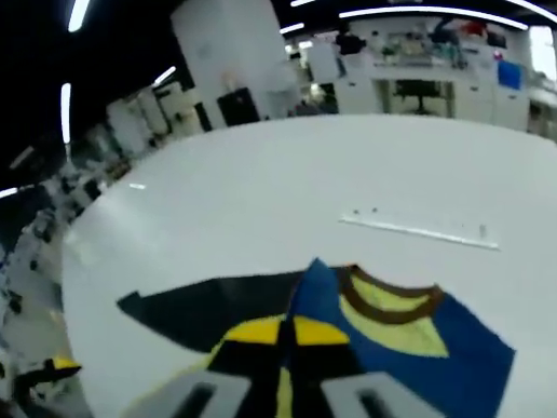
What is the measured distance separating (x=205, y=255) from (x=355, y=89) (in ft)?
6.781

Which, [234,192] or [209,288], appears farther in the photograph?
[234,192]

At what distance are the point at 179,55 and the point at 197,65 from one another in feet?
1.293

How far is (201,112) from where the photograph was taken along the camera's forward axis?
301.2 cm

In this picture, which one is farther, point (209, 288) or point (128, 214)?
point (128, 214)

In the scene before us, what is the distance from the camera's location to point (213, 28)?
196.2 cm

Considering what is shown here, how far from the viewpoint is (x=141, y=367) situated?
0.794ft

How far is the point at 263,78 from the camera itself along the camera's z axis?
2.369 metres

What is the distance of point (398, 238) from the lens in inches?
12.50

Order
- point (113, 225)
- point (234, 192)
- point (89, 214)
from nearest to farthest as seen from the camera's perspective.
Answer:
1. point (234, 192)
2. point (113, 225)
3. point (89, 214)

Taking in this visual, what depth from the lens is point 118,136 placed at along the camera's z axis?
428.1 centimetres

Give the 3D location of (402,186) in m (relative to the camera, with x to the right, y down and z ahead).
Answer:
(0.251, -0.047, 0.411)

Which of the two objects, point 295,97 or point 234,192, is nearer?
point 234,192

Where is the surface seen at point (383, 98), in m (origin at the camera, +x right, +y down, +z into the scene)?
(1.115, -1.181, 2.027)

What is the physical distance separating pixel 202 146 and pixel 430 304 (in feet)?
3.908

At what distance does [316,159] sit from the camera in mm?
607

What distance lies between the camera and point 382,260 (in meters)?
0.297

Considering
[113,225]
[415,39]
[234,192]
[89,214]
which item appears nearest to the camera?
[234,192]

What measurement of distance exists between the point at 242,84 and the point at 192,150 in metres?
1.600

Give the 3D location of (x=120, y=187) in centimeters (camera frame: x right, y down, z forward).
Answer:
(-98.1, -13.9, 115.7)

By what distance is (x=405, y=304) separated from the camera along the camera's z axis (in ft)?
0.743

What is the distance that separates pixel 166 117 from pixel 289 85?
4390 mm

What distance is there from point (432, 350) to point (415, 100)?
3175mm
